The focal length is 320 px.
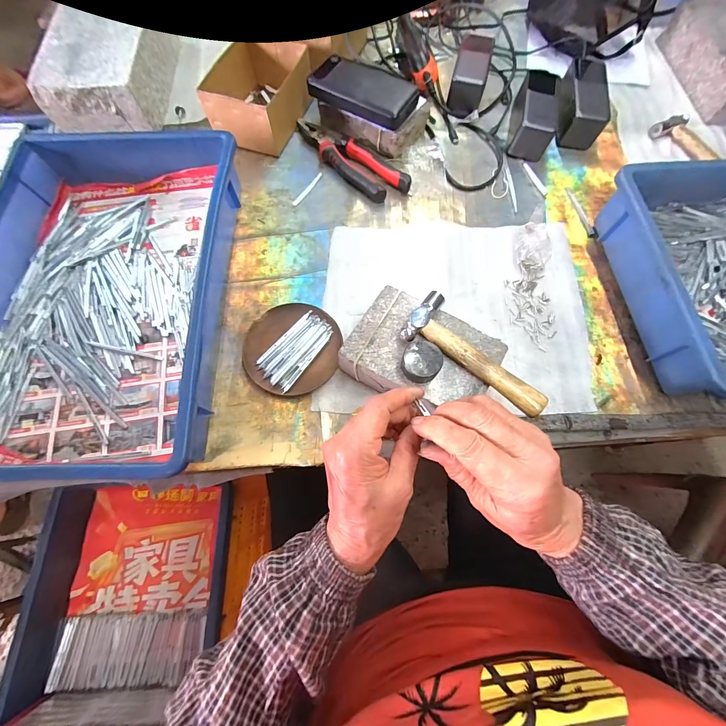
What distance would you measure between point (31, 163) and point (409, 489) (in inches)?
24.35

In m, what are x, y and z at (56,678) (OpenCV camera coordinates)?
(-0.468, 0.482, 0.489)

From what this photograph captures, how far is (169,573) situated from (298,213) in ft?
2.082

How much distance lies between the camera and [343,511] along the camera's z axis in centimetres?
22.0

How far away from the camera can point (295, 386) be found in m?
0.366

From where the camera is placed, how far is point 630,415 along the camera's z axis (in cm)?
36.3

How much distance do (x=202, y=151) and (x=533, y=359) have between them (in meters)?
0.514

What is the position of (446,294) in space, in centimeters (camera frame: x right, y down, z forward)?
(11.0, -9.0, 42.0)

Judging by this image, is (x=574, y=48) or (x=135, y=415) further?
(x=574, y=48)

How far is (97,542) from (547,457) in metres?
0.738

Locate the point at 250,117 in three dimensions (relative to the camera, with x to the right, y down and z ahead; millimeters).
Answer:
(-160, -348, 452)

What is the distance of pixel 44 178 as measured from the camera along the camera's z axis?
43.6 centimetres

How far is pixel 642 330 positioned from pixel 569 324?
0.083 m

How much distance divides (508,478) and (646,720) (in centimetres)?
14.2

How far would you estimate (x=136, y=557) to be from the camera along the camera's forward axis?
0.552 meters

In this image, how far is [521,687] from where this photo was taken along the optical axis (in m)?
0.206

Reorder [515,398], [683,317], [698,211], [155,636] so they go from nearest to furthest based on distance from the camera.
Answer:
[515,398], [683,317], [698,211], [155,636]

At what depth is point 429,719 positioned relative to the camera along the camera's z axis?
0.198m

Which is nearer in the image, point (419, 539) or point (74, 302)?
point (74, 302)

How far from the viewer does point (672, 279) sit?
341 millimetres

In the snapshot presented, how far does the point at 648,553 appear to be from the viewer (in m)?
0.214

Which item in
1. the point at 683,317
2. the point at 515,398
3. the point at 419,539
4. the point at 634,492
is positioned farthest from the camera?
the point at 634,492

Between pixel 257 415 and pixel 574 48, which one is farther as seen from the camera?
pixel 574 48
